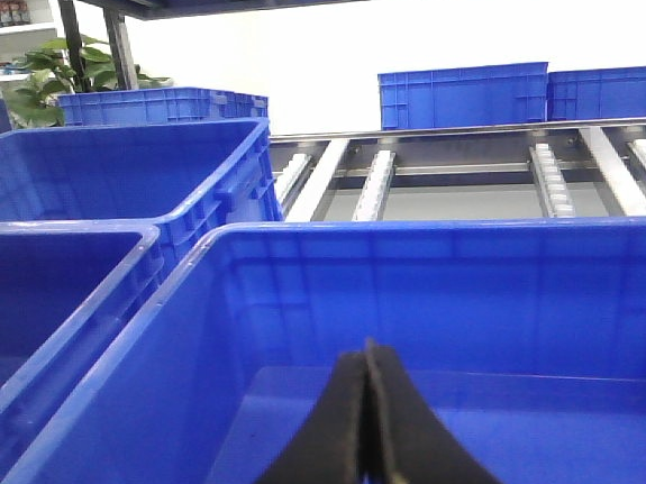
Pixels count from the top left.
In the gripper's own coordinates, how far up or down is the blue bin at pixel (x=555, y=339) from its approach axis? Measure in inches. down by 7.2 inches
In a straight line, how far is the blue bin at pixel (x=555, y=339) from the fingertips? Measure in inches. 16.3 inches
